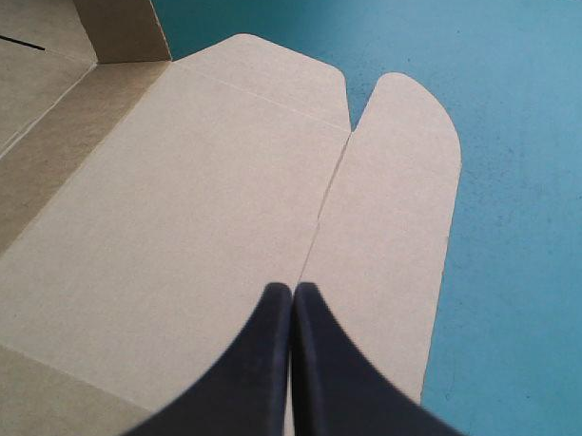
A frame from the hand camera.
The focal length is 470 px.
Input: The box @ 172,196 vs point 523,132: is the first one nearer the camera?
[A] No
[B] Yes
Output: B
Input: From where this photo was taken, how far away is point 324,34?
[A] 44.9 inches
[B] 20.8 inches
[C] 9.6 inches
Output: B
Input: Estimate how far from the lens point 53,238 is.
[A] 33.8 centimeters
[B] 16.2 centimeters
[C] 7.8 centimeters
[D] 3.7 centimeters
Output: A
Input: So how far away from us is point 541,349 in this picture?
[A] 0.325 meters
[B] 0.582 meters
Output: A
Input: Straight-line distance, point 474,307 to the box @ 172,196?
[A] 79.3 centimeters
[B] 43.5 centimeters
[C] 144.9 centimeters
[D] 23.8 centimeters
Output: D
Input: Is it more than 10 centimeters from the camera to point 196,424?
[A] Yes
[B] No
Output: B
